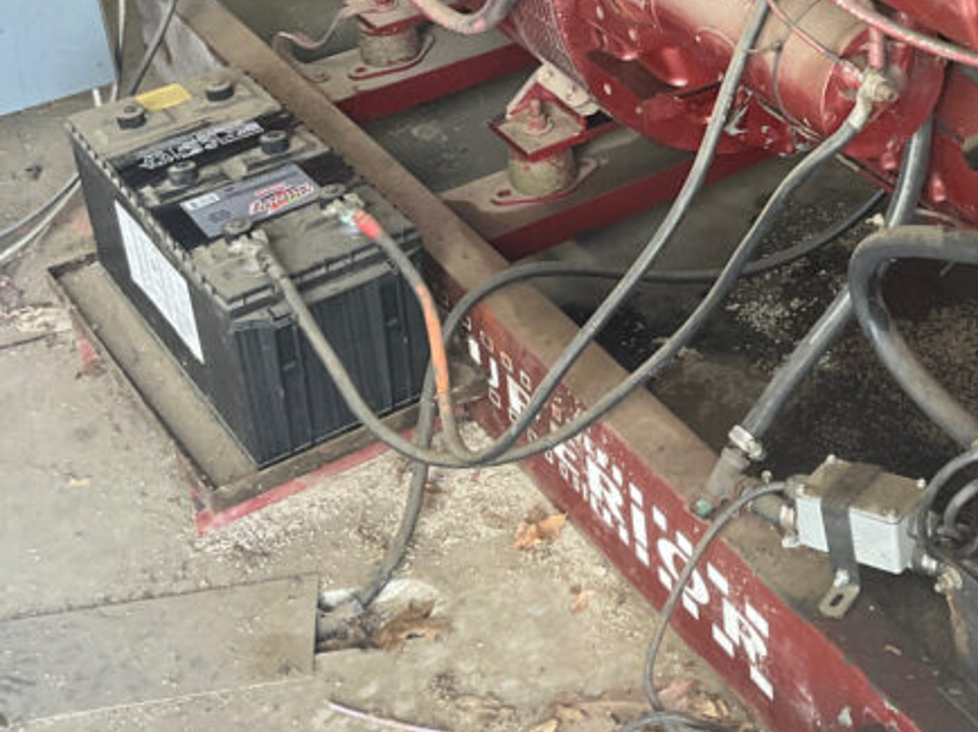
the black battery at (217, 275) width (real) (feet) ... 1
